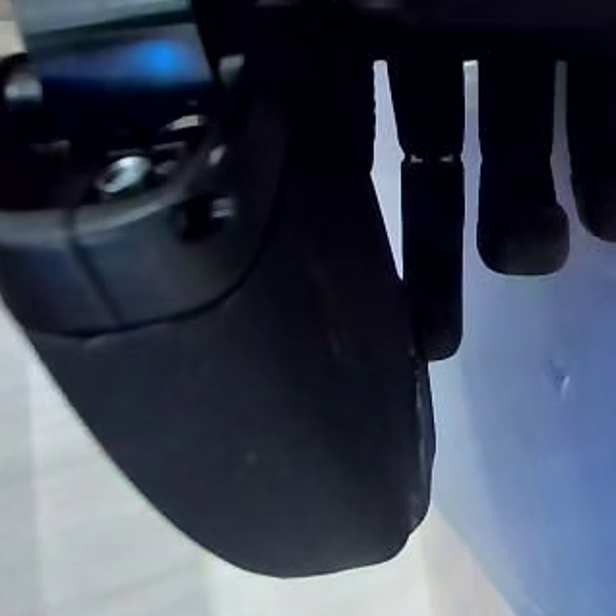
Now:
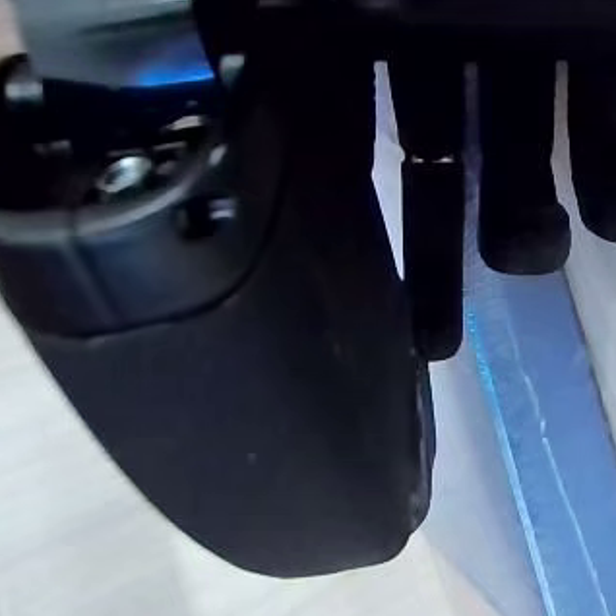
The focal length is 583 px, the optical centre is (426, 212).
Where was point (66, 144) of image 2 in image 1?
on the gripper
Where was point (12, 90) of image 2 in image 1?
on the gripper
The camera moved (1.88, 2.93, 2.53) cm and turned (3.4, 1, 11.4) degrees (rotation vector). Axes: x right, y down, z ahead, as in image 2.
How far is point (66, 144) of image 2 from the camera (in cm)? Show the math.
Match in image 1: it moves with the camera, so can't triangulate
Depth by eye: about 5.0 cm
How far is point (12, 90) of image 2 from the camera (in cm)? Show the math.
Match in image 1: it moves with the camera, so can't triangulate
Depth by eye: about 4.9 cm
